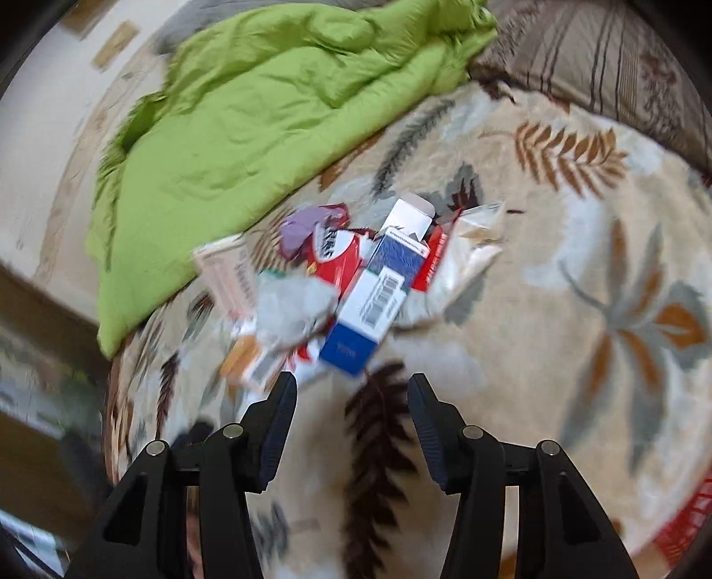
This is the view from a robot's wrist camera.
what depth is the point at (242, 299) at Looks like 266 mm.
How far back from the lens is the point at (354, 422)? Roughly 188 mm.
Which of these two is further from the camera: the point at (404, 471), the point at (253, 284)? The farther one is the point at (253, 284).
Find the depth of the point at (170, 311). The camera is 501 mm from the point at (170, 311).
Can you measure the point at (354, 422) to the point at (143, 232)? I'd say 589 mm.
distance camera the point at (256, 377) Looks like 200 mm.
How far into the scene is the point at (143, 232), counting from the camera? Depth: 457 mm.
